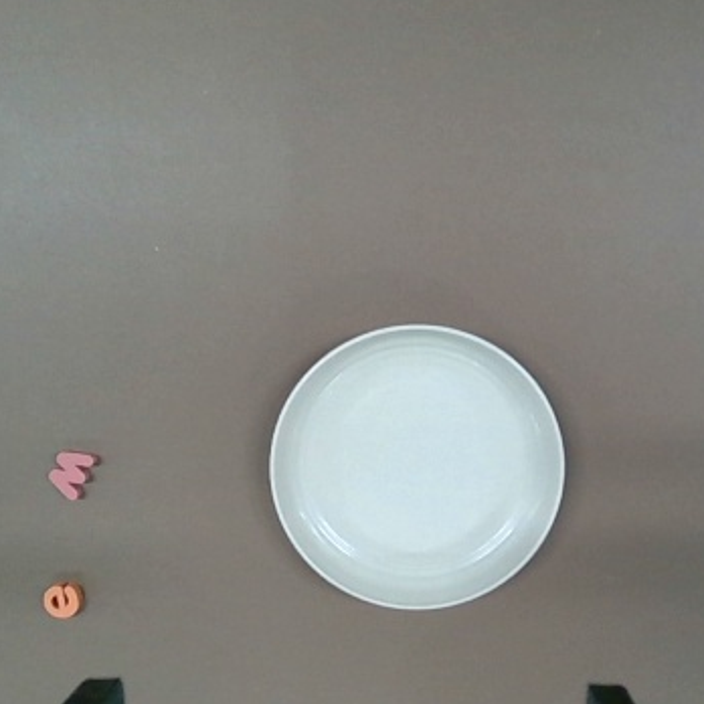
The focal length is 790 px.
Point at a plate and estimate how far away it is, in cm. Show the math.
Location: (415, 456)
Endpoints: (270, 467), (563, 467)
Size in the image = 563 - 270 = 293 px
True size: about 19.9 cm
Depth = focal length * true size / size in the image = 790 * 19.9 / 293 = 53.7 cm
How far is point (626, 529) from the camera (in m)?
0.56
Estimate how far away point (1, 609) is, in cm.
57.5
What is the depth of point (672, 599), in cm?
57.1
